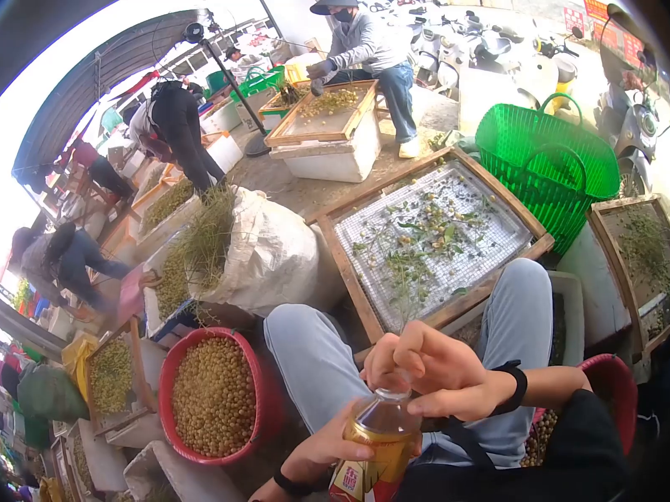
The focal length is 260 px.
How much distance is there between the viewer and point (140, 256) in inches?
55.47

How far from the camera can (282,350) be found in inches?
16.27

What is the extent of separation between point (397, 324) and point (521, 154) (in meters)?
1.177

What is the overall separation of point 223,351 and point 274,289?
315 millimetres

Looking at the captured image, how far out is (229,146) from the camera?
198.4cm

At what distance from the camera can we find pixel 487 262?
1.845ft

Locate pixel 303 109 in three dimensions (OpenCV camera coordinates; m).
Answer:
(-0.171, -0.831, 1.343)

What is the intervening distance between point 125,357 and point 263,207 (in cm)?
100.0

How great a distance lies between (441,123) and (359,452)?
6.550 ft

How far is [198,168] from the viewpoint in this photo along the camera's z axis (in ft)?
4.356

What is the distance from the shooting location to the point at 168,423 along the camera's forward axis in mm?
633

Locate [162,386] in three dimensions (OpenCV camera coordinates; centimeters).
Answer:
(-66.1, 53.7, 73.1)

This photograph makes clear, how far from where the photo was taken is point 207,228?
1.808ft

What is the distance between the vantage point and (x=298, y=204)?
1.520 metres

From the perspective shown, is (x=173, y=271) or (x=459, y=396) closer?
(x=459, y=396)

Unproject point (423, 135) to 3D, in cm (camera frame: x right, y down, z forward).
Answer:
(59.1, -75.3, 150.3)

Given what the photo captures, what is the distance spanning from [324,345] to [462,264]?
399mm

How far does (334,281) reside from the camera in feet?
2.650

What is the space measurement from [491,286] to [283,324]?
0.452m
